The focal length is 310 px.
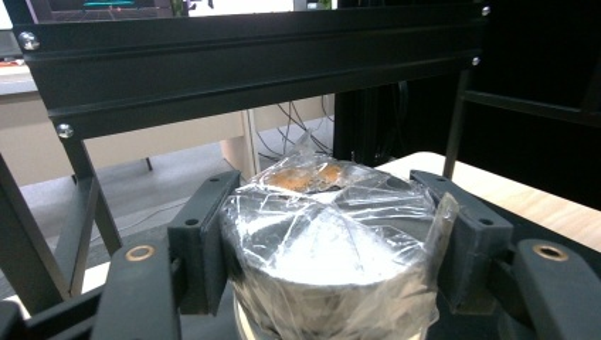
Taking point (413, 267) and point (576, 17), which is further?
point (576, 17)

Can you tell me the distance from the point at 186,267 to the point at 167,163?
2265 millimetres

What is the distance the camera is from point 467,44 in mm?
325

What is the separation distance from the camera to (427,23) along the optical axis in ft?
0.941

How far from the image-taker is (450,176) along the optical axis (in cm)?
40.9

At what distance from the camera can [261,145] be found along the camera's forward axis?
2226mm

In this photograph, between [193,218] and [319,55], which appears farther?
[319,55]

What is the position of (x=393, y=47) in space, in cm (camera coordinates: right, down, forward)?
(8.5, -11.2, 27.9)

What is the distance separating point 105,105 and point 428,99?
125.1cm

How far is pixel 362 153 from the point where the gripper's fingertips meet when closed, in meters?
1.411

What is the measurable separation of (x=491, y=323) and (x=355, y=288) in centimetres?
23.4

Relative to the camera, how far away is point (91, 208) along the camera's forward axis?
176 millimetres

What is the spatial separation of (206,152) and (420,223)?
2.337 meters

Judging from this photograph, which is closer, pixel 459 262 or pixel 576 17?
pixel 459 262

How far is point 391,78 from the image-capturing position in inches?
11.58

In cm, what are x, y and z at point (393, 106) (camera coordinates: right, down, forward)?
(42.0, -28.6, 138.7)

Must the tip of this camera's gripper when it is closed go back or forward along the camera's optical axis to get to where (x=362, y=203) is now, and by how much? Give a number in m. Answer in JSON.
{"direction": "back", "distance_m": 0.028}

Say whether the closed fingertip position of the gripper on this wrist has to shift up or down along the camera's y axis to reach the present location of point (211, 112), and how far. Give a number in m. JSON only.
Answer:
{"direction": "up", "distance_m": 0.049}

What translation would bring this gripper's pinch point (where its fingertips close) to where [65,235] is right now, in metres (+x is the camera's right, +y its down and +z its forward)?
(-0.122, 0.024, 0.033)

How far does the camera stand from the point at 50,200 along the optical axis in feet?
5.769

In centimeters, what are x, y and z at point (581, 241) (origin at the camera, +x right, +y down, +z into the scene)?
(29.6, 7.5, 32.1)

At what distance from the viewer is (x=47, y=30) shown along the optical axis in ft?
0.536

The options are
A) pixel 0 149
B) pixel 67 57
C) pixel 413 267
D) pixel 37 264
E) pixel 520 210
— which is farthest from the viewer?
pixel 0 149

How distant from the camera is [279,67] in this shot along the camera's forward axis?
23.4 cm

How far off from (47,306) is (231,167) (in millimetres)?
1971

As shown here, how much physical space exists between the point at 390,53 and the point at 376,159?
1.341 metres

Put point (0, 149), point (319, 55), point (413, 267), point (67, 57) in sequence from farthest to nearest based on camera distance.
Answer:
point (0, 149), point (319, 55), point (67, 57), point (413, 267)
